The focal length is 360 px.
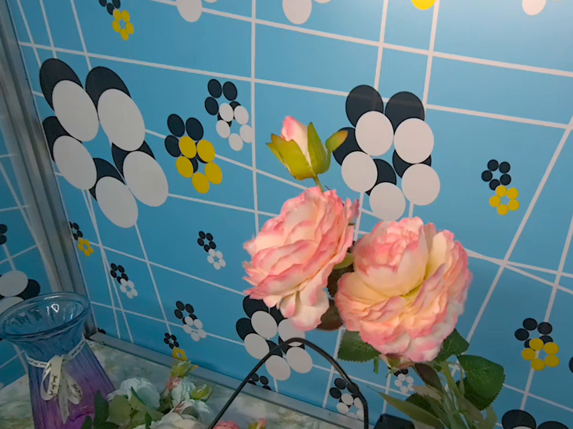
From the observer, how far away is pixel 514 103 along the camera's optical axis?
393 millimetres

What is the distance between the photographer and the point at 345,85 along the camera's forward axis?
19.48 inches

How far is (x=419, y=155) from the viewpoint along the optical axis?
0.47 m

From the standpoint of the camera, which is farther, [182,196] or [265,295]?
[182,196]

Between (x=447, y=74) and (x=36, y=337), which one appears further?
(x=36, y=337)

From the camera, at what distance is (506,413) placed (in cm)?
51.2

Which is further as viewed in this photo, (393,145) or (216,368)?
(216,368)

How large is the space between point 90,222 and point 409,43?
2.218 feet

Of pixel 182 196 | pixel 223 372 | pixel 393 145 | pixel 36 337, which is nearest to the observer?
pixel 393 145

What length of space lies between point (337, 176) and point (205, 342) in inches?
17.99

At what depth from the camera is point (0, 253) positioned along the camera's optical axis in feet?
2.63

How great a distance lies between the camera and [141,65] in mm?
647

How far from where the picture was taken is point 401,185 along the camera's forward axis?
49.4cm

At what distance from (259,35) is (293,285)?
406 millimetres

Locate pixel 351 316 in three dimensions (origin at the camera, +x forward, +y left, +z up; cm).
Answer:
(22.3, -4.2, -6.0)

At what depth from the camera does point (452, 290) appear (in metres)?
0.21

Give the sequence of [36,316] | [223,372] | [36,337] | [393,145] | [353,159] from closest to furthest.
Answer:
[393,145], [353,159], [36,337], [36,316], [223,372]

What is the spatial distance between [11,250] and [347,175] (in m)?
0.65

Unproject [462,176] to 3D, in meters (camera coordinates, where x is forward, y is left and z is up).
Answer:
(0.447, -0.234, 0.049)

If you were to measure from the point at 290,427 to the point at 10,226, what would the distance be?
60.5 cm

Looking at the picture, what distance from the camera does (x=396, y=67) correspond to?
1.490ft

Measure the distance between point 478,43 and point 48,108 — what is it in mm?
715

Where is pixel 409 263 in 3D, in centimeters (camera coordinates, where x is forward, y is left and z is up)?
(20.6, -7.4, -2.7)
